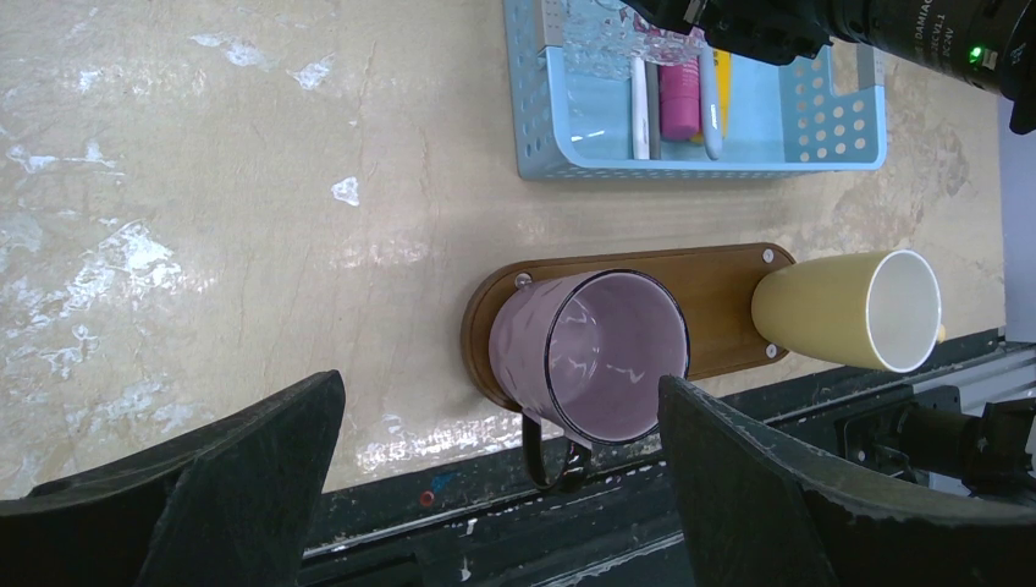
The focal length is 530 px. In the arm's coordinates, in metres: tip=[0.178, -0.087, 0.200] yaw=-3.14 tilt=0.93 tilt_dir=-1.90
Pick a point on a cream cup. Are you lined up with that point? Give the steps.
Cream cup: pixel (855, 308)
Spot straight below the gripper: (380, 340)
Gap right in the image: about 0.275 m
Gap up in the image: about 0.024 m
Image right, in the arm's axes = (cos(yaw), sin(yaw)) = (cos(-3.14), sin(-3.14)) = (-1.000, -0.002)
Image up, in the arm's axes = (-sin(yaw), cos(yaw)) = (0.002, -1.000)
Move = gap right * image right + gap up * image up = 0.275 * (-1.000, -0.002) + 0.024 * (0.002, -1.000) = (-0.275, -0.025) m
Goal = tip + move = (0.178, -0.087) + (-0.275, -0.025) = (-0.097, -0.112) m
Length of the move = sqrt((-0.275)^2 + (-0.025)^2) = 0.276 m
Lined up (within 0.02 m)? 0.276 >= 0.02, so no
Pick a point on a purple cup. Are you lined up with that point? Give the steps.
Purple cup: pixel (605, 355)
Spot straight below the gripper: (380, 340)
Gap right in the image: about 0.135 m
Gap up in the image: about -0.008 m
Image right, in the arm's axes = (cos(yaw), sin(yaw)) = (cos(-3.14), sin(-3.14)) = (-1.000, -0.002)
Image up, in the arm's axes = (-sin(yaw), cos(yaw)) = (0.002, -1.000)
Move = gap right * image right + gap up * image up = 0.135 * (-1.000, -0.002) + (-0.008) * (0.002, -1.000) = (-0.135, 0.008) m
Goal = tip + move = (0.178, -0.087) + (-0.135, 0.008) = (0.043, -0.079) m
Length of the move = sqrt((-0.135)^2 + 0.008^2) = 0.135 m
Lined up (within 0.02 m)? 0.135 >= 0.02, so no
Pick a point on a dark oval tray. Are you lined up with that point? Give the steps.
Dark oval tray: pixel (721, 306)
Spot straight below the gripper: (380, 340)
Gap right in the image: about 0.257 m
Gap up in the image: about 0.025 m
Image right, in the arm's axes = (cos(yaw), sin(yaw)) = (cos(-3.14), sin(-3.14)) = (-1.000, -0.002)
Image up, in the arm's axes = (-sin(yaw), cos(yaw)) = (0.002, -1.000)
Move = gap right * image right + gap up * image up = 0.257 * (-1.000, -0.002) + 0.025 * (0.002, -1.000) = (-0.257, -0.026) m
Goal = tip + move = (0.178, -0.087) + (-0.257, -0.026) = (-0.079, -0.113) m
Length of the move = sqrt((-0.257)^2 + (-0.026)^2) = 0.258 m
Lined up (within 0.02 m)? 0.258 >= 0.02, so no
